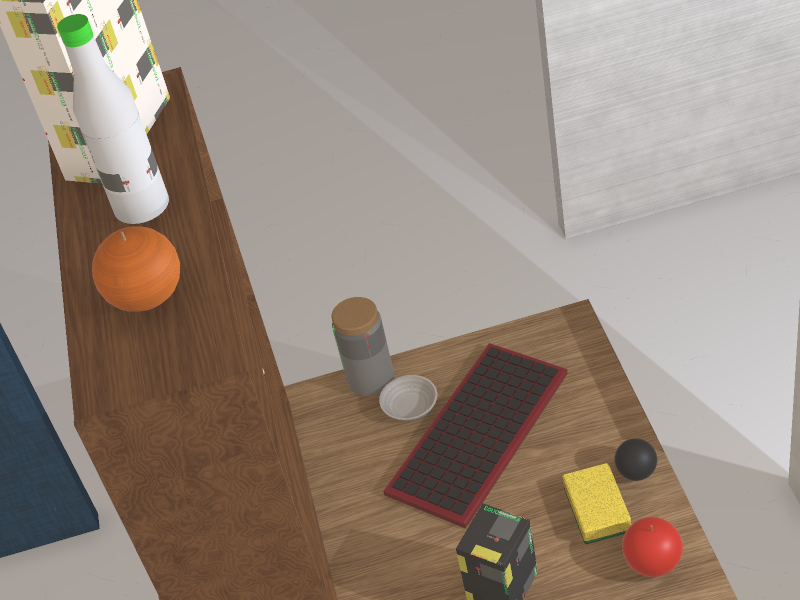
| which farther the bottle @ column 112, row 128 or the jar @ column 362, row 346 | The jar. |
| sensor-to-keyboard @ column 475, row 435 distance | 6.5 ft. |
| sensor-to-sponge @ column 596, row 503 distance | 6.1 ft. |
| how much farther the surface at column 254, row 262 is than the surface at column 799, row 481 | 2.4 ft. |
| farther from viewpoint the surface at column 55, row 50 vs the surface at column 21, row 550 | The surface at column 21, row 550. |
